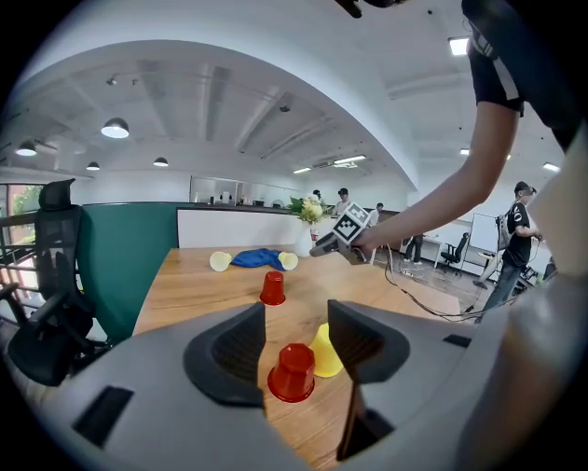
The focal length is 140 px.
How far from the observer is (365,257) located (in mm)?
370

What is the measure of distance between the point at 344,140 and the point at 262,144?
285.0cm

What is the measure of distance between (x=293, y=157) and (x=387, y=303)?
5.928m

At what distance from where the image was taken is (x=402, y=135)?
2.077 m

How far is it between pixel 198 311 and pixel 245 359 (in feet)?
1.019

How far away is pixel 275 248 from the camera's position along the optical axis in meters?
0.868

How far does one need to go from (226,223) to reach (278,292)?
0.554m

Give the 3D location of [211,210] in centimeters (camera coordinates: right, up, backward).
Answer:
(-43.5, 13.4, -67.9)

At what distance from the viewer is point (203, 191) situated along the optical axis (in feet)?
15.981

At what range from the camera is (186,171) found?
13.727ft

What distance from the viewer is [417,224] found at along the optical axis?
0.270 meters

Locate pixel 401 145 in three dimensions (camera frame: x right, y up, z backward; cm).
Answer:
(210.2, 176.3, -208.7)

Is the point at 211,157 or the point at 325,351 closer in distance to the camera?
the point at 325,351

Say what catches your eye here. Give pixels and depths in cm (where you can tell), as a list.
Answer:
- yellow cup [322, 351]: 18.8 cm
- red cup [294, 372]

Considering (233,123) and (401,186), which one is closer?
(233,123)

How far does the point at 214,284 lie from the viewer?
39.3 centimetres

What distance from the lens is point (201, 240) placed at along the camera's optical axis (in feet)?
2.241

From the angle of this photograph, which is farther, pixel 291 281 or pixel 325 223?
pixel 325 223
